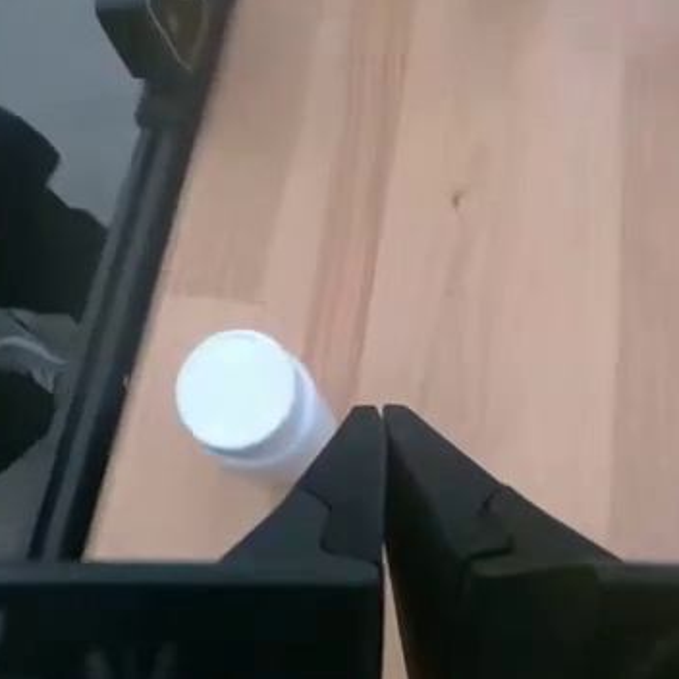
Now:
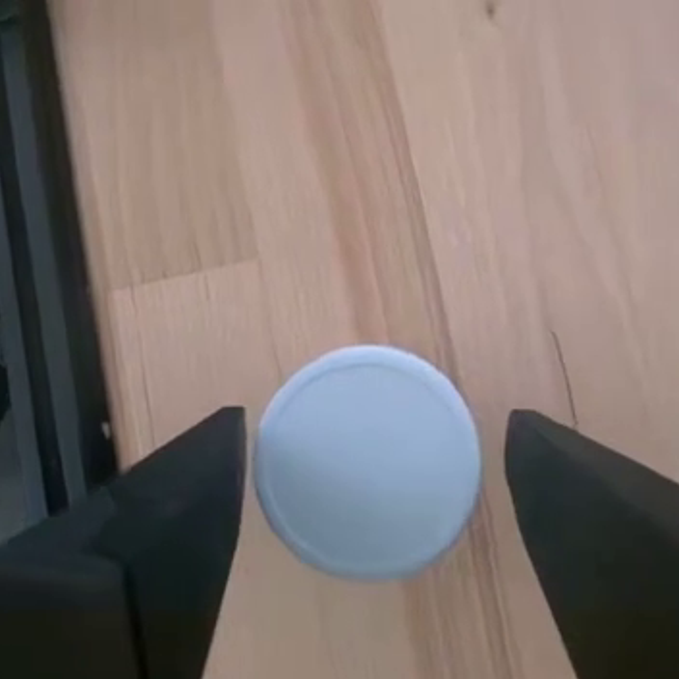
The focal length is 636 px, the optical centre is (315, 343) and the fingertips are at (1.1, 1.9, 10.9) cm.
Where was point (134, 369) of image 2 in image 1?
[157, 346]
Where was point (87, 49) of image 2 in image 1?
[212, 148]
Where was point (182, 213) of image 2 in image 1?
[225, 261]
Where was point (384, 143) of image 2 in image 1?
[362, 258]
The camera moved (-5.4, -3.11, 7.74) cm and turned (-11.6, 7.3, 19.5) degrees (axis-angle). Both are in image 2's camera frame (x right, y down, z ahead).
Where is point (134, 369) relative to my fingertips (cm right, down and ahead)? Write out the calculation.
Match in image 1: (157, 346)
Lens distortion: small
With the camera's turn undone = (157, 346) rotated by (11.6, -7.3, -19.5) degrees = (55, 286)
Shift in y = 286 - 369 = -83 px
Pixels from centre = 286 - 343 = -57 px
Depth = (focal length * move down - pixels from centre * move ahead) / shift = (636 * (-3.11) - (-57) * 7.74) / (-83) = (-1977.96 - (-441.18)) / (-83) = -1536.78 / (-83) = 18.5 cm
Right of the camera = (x - centre x) * depth / focal length = (134 - 315) * 18.5 / 636 = -5.3 cm
Down from the camera = (y - centre y) * depth / focal length = (369 - 343) * 18.5 / 636 = 0.8 cm
Offset = (right, down, depth) - fingertips = (-5.3, 0.8, 18.5) - (1.1, 1.9, 10.9) = (-6.4, -1.1, 7.6) cm
Between the fingers? no
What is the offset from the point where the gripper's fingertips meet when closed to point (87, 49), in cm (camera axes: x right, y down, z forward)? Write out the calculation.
Match in image 1: (212, 148)
Lens distortion: small
With the camera's turn undone = (212, 148) rotated by (11.6, -7.3, -19.5) degrees = (25, 55)
Shift in x = 25 - 87 = -62 px
Pixels from centre = 25 - 315 = -290 px
Depth = (focal length * move right - pixels from centre * move ahead) / shift = (636 * (-5.4) - (-290) * 7.74) / (-62) = (-3434.4 - (-2244.6)) / (-62) = -1189.8 / (-62) = 19.2 cm
Right of the camera = (x - centre x) * depth / focal length = (87 - 315) * 19.2 / 636 = -6.9 cm
Down from the camera = (y - centre y) * depth / focal length = (49 - 343) * 19.2 / 636 = -8.9 cm
Offset = (right, down, depth) - fingertips = (-6.9, -8.9, 19.2) - (1.1, 1.9, 10.9) = (-8.0, -10.8, 8.3) cm
Between the fingers? no
